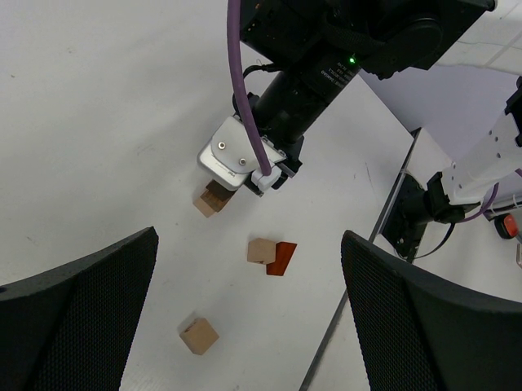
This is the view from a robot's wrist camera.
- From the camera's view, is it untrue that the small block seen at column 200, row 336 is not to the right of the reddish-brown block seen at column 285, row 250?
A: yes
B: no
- B
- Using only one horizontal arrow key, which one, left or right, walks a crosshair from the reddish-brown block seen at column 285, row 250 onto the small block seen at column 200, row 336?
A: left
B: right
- A
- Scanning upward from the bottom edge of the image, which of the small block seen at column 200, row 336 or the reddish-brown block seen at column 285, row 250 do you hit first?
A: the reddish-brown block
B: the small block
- B
